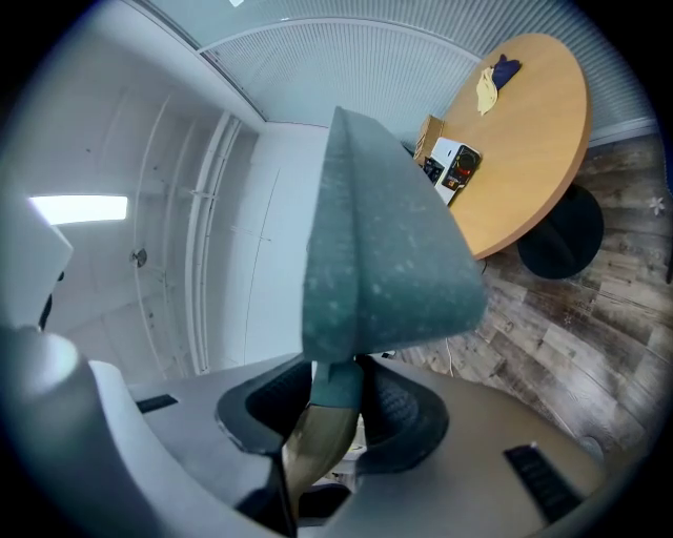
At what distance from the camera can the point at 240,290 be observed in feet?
6.60

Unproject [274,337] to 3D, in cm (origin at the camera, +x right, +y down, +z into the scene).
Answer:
(-88.4, 96.1, 207.6)

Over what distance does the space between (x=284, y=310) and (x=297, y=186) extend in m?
1.54

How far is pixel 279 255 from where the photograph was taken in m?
1.87

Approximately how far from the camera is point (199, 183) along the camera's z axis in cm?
124.5

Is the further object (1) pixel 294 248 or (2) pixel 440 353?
(1) pixel 294 248

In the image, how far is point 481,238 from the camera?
13.87 inches

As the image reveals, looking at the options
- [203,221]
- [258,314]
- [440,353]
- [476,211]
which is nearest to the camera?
[476,211]

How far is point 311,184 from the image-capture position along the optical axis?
164.3 cm

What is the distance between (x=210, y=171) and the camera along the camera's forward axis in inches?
50.35

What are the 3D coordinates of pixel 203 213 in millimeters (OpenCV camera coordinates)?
(-1497, -634, 1417)

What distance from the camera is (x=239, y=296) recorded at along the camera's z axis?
2030 mm

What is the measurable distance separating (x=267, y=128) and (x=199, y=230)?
1.51 metres

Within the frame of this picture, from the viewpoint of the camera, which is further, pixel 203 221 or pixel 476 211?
pixel 203 221

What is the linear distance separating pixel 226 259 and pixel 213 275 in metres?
0.32

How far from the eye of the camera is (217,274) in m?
1.96

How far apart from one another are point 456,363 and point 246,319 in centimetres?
251.3
